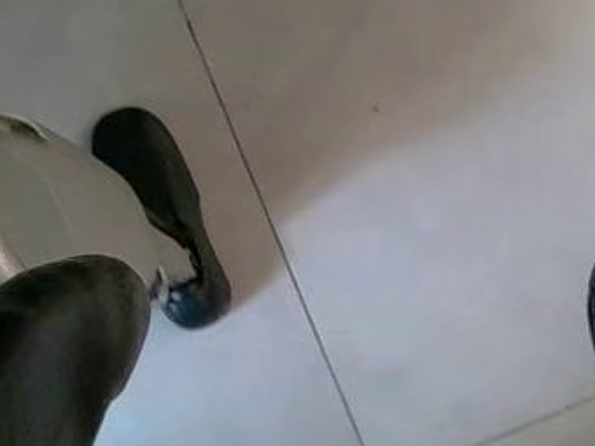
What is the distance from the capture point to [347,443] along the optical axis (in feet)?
2.114

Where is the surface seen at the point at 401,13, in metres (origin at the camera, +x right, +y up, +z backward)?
(0.087, 0.174, -0.580)

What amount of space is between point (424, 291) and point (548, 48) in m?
0.234

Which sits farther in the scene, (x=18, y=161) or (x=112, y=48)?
(x=112, y=48)

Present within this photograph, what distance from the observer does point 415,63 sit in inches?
23.15

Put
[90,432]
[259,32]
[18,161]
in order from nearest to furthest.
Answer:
[90,432] < [18,161] < [259,32]

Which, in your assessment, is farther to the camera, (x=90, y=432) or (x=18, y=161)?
(x=18, y=161)

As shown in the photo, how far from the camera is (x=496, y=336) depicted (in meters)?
0.623

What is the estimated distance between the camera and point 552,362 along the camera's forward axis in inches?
24.67

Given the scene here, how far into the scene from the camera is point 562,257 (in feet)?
2.023

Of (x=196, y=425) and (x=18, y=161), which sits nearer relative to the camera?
(x=18, y=161)

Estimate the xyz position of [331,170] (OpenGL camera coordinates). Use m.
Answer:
(0.029, 0.044, -0.603)

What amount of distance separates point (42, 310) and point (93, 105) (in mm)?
556

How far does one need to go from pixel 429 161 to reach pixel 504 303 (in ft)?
0.470

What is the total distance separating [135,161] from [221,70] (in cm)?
10.6

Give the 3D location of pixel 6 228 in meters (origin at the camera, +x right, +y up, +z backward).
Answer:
(-0.084, -0.002, -0.208)

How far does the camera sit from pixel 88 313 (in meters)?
0.089

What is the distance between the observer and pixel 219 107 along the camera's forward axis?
1.963ft

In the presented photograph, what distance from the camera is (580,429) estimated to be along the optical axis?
632mm

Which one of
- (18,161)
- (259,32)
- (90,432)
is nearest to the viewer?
(90,432)

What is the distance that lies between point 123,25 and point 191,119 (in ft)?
0.314

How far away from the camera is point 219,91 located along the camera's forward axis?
0.596 meters

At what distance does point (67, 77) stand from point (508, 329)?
43.9 cm
